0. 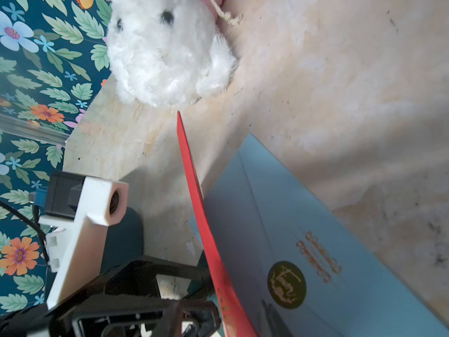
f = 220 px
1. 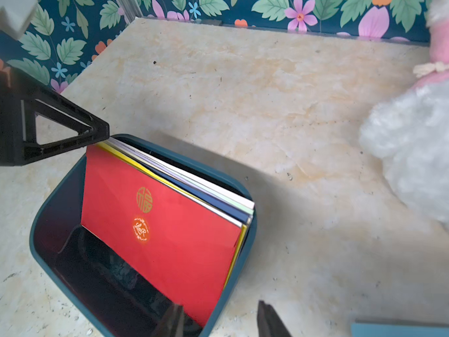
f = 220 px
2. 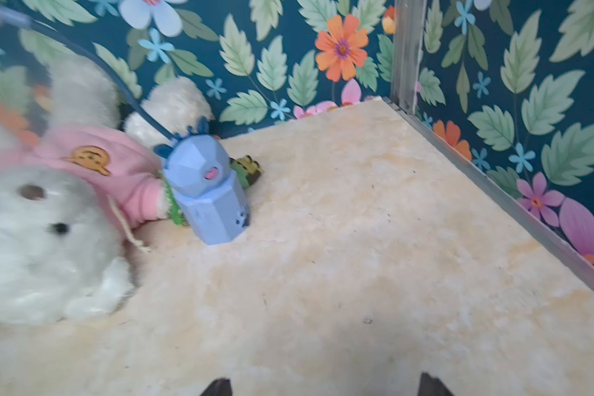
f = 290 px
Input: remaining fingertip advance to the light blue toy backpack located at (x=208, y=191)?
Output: Around 19.7 cm
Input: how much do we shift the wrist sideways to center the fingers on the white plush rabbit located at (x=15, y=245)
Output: 22.2 cm left
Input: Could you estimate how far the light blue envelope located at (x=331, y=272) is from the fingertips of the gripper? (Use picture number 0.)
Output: Around 8.9 cm
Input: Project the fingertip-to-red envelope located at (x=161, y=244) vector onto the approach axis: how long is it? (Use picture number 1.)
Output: Around 11.1 cm
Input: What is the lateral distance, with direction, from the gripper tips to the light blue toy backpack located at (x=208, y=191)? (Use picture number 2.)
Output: 10.3 cm left
